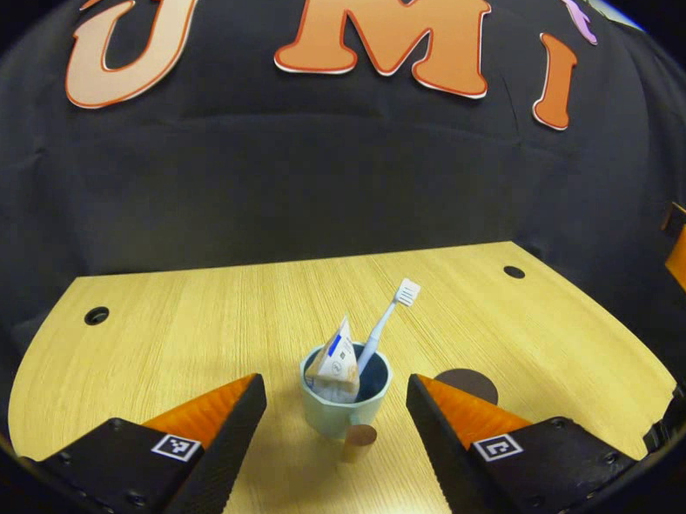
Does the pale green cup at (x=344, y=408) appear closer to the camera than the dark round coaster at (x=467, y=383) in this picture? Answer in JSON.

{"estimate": true}

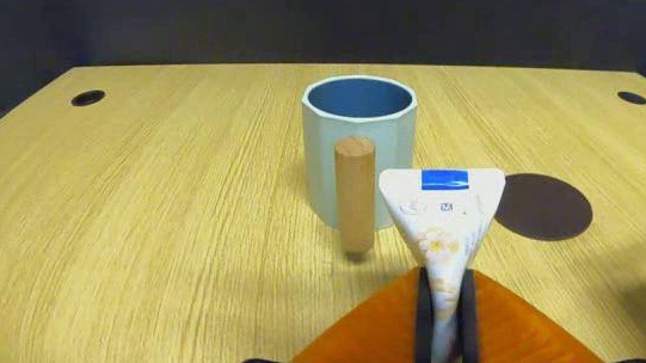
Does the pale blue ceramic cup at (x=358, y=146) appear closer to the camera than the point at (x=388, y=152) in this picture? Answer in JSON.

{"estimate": true}

